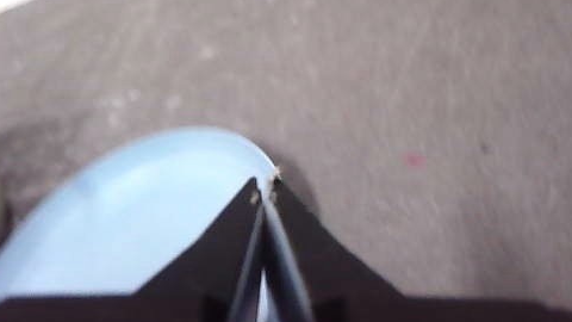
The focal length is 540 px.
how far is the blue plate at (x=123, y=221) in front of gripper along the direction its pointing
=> roughly 183 mm
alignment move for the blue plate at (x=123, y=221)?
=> 92 mm to the left, 137 mm down
